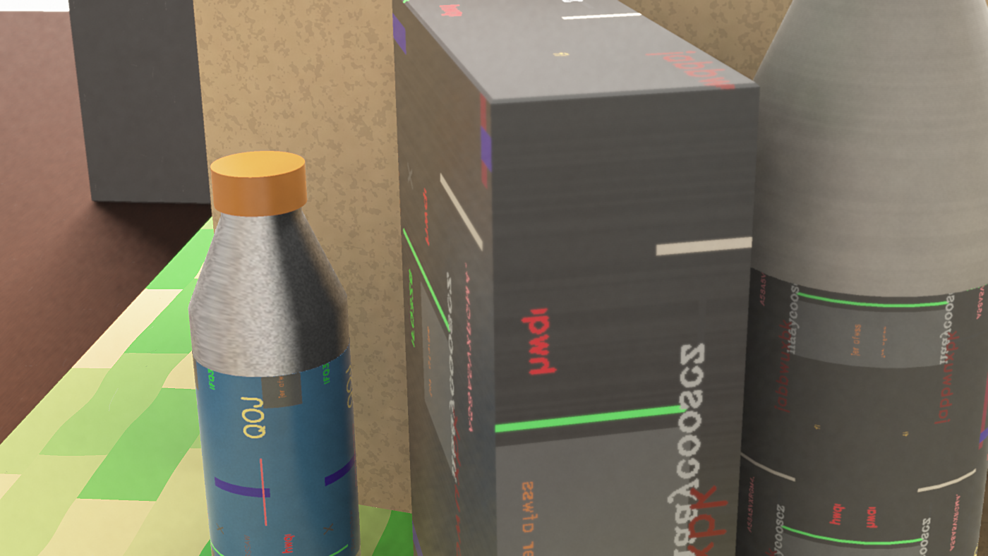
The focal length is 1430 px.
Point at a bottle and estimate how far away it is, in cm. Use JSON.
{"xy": [273, 371], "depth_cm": 45.8}
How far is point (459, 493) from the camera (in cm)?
40.1
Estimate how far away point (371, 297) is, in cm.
53.2
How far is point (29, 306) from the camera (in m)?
2.540
